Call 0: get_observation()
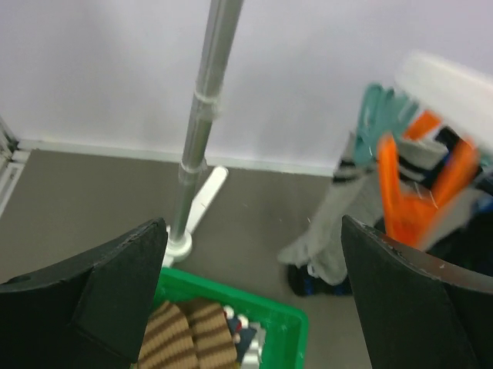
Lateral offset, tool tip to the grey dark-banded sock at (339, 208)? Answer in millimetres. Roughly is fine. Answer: Right: 92mm.
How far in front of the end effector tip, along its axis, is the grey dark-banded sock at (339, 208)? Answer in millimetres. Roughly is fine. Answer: 106mm.
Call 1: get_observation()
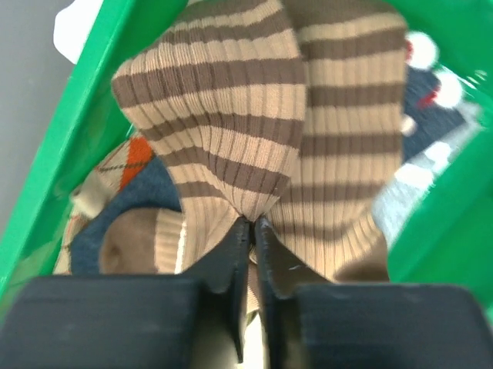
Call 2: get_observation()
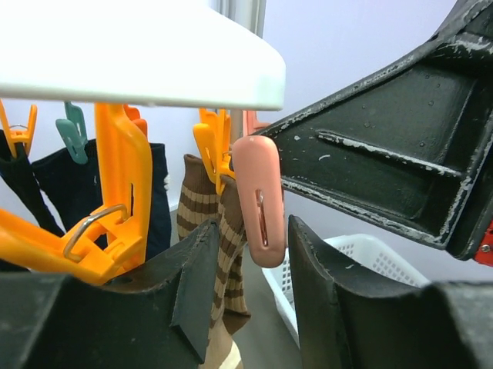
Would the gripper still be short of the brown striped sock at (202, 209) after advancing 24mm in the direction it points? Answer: Yes.
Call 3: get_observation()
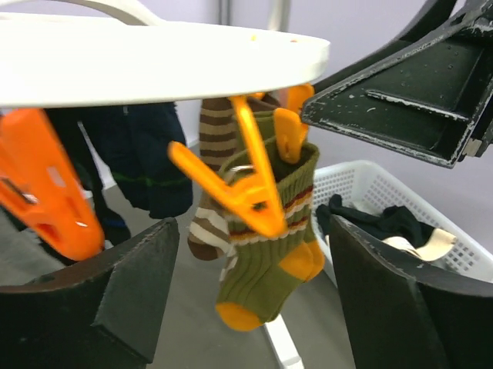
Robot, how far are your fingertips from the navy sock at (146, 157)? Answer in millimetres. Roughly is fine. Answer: 284mm.
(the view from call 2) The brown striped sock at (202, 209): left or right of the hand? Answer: Left.
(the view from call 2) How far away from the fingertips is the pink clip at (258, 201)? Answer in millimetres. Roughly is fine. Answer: 37mm.
